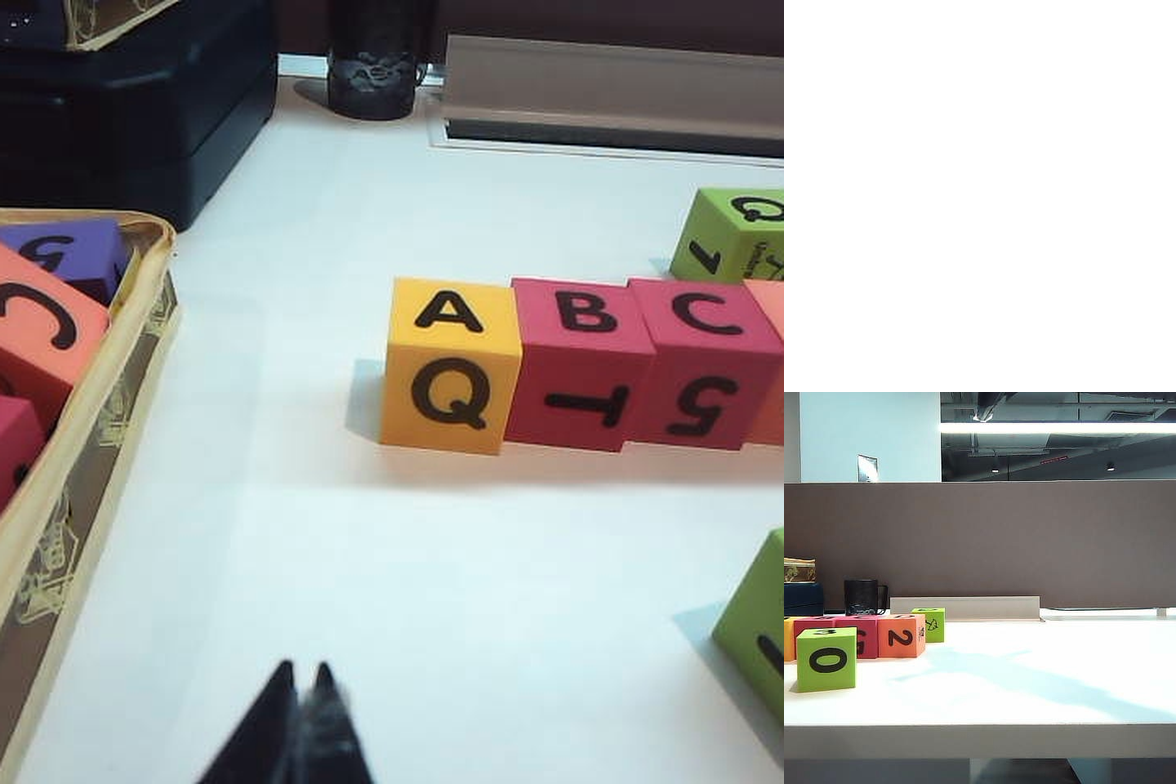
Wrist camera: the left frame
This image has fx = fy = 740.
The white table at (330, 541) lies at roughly 261 mm from the camera.
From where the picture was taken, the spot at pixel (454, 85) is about 650 mm away.
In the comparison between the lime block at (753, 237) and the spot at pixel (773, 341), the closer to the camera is the spot at pixel (773, 341).
